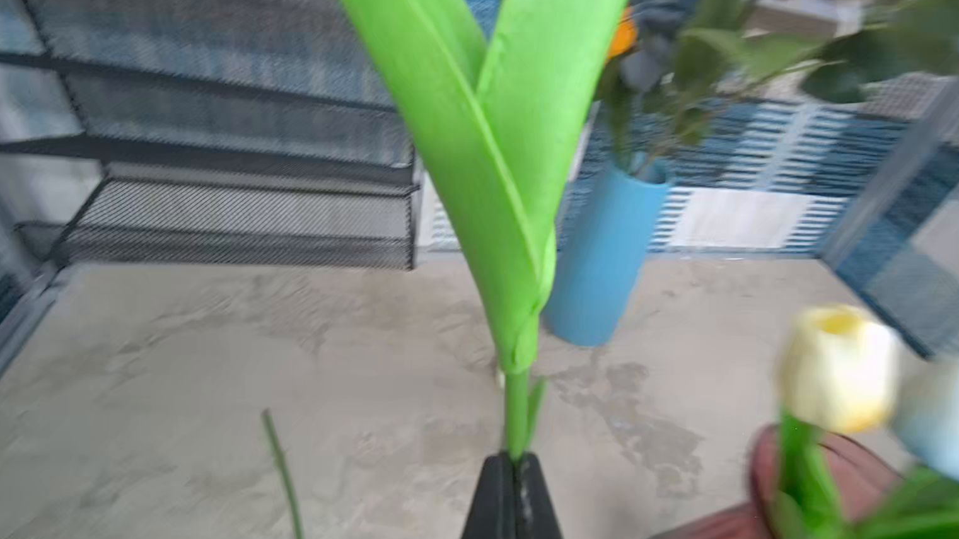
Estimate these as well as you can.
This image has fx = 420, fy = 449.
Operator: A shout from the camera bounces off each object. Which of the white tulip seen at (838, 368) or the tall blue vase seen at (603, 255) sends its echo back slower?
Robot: the tall blue vase
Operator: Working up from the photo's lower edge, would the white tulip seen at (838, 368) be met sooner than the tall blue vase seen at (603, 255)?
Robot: yes
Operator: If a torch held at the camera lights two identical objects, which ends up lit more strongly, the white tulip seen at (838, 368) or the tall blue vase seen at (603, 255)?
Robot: the white tulip
